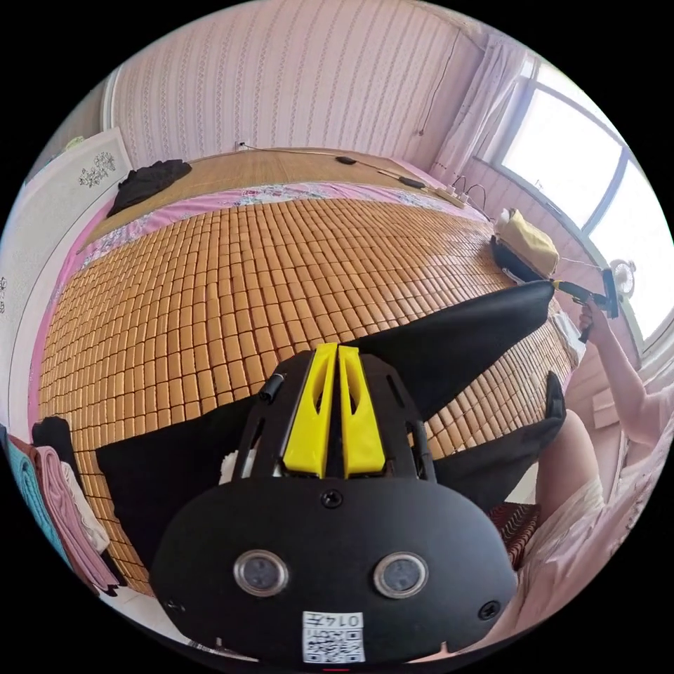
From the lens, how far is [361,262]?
427 millimetres

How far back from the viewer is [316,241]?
43.5 cm

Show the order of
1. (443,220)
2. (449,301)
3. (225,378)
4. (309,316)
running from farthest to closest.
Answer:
1. (443,220)
2. (449,301)
3. (309,316)
4. (225,378)

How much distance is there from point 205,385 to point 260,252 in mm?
292

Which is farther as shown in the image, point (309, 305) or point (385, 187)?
point (385, 187)

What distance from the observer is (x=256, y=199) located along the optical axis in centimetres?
50.9

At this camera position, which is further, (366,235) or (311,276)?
(366,235)

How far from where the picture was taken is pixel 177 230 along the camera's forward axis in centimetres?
38.7

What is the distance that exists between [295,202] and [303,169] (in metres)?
0.447

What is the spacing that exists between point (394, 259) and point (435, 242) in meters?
0.238

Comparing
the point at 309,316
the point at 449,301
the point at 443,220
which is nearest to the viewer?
the point at 309,316

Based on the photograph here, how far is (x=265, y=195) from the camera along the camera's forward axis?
532 mm

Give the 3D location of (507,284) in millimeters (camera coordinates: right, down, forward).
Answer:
(634, -222, 563)

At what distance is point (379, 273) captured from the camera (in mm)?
422

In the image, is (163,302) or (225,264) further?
(225,264)

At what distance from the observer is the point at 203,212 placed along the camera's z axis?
1.451 feet

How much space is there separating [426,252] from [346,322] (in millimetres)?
374

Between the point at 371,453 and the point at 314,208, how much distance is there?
64.6 cm

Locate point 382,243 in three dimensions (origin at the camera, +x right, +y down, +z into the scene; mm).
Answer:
(118, -264, 480)

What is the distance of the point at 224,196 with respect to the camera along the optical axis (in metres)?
0.503

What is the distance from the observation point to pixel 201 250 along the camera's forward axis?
35.7 centimetres

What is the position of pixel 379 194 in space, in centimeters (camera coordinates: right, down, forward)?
(17.1, -62.7, 68.1)

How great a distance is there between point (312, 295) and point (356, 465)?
0.321 m
